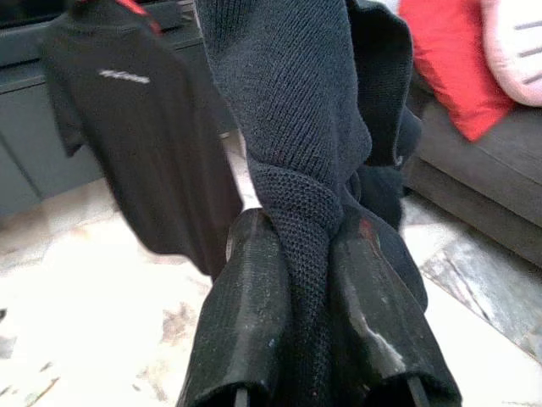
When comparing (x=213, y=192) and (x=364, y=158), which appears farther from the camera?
(x=213, y=192)

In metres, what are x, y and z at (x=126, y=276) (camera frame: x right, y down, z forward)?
(-0.446, 0.226, 1.031)

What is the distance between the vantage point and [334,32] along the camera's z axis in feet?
0.268

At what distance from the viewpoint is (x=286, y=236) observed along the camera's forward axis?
0.232 feet

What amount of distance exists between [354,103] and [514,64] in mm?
818

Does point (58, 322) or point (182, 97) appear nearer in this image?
point (182, 97)

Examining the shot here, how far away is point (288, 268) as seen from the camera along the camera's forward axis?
2.68 inches

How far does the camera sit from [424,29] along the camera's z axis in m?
0.799

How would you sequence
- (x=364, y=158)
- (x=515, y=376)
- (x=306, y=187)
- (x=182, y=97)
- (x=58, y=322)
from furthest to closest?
(x=58, y=322) → (x=515, y=376) → (x=182, y=97) → (x=364, y=158) → (x=306, y=187)

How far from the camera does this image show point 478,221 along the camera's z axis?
93.8cm

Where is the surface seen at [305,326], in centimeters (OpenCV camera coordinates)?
(0.6, 2.4, 6.5)

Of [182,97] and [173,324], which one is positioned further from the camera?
[173,324]

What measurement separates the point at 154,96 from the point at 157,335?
626 millimetres

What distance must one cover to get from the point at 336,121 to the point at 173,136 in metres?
0.542

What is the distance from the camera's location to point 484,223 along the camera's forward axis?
36.22 inches

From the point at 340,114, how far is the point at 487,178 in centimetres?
91.2

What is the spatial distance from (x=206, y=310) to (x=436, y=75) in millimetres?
919

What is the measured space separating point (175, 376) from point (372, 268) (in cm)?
87.9

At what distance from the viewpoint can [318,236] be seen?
0.071 meters

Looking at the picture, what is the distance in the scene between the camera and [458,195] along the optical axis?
3.118 feet

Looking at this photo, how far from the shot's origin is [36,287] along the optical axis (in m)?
1.032

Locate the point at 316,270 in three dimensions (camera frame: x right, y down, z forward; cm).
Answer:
(0.9, 1.4, 6.8)

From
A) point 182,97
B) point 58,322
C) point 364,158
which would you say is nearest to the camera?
point 364,158
